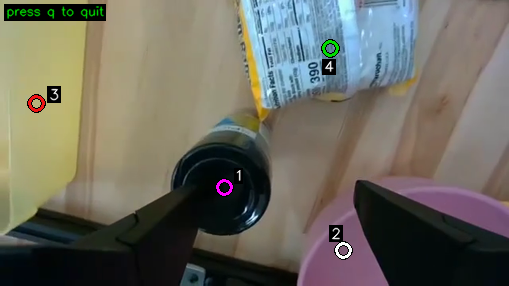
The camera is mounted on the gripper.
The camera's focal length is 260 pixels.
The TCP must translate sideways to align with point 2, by 59 millimeters right.
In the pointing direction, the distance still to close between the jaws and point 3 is 65 millimeters.
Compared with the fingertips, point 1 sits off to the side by 23 millimeters left.
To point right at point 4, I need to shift 31 millimeters right and 58 millimeters up.
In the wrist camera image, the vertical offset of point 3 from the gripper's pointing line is 25 millimeters up.
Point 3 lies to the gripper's left.
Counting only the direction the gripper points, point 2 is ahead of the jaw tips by 67 millimeters.
